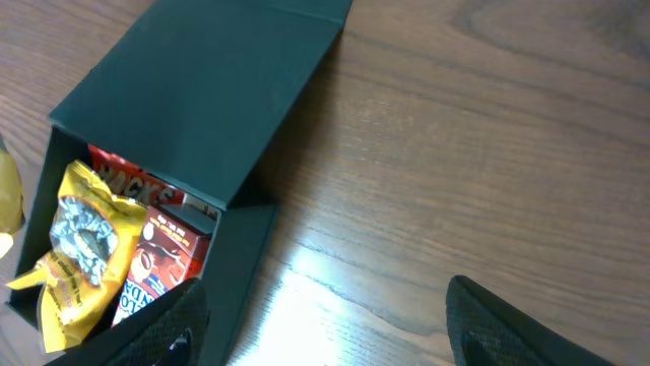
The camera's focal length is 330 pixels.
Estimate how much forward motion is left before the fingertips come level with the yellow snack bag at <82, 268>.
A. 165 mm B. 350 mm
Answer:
A.
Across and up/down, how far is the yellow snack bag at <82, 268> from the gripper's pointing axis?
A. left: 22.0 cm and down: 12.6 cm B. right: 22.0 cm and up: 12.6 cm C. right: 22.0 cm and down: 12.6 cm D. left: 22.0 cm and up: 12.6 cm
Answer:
A.
